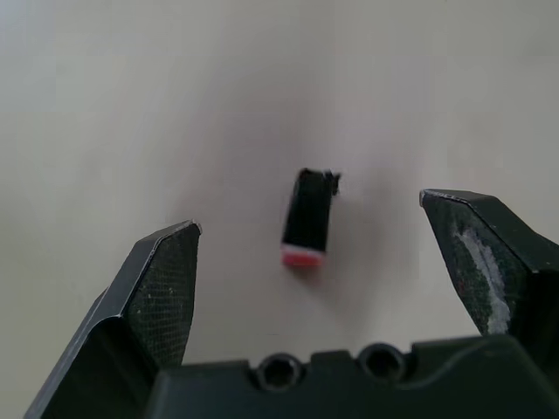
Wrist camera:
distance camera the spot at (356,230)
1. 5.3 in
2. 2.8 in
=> 1. 5.3 in
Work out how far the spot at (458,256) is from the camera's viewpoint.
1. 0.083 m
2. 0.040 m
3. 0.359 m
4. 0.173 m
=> 1. 0.083 m
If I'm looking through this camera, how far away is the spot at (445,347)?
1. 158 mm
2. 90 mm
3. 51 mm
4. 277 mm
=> 3. 51 mm
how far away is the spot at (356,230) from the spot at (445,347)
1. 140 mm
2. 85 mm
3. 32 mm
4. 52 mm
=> 2. 85 mm
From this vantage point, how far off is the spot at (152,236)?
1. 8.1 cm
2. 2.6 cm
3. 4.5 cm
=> 1. 8.1 cm
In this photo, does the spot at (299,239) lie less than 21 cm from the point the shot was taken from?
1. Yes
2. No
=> 1. Yes
